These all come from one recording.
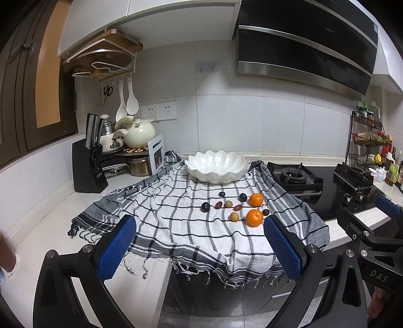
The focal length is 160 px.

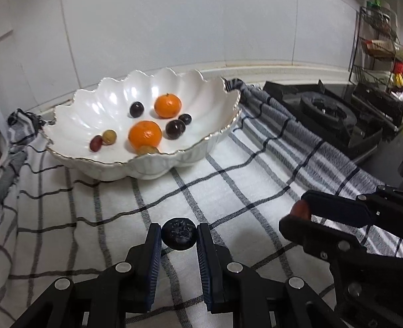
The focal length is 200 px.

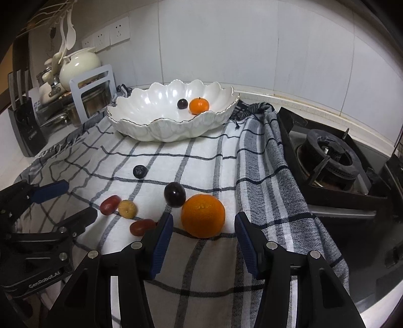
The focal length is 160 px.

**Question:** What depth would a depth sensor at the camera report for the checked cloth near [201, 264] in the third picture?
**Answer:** About 13.2 centimetres

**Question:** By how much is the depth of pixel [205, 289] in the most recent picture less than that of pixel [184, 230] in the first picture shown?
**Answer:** 26.9 centimetres

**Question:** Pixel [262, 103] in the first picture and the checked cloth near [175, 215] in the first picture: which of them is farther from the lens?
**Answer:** Pixel [262, 103] in the first picture

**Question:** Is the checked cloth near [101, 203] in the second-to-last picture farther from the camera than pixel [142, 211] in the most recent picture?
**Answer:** Yes

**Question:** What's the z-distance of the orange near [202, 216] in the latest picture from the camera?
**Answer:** About 13.8 centimetres

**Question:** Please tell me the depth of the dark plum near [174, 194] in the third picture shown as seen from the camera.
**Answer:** About 17.1 centimetres

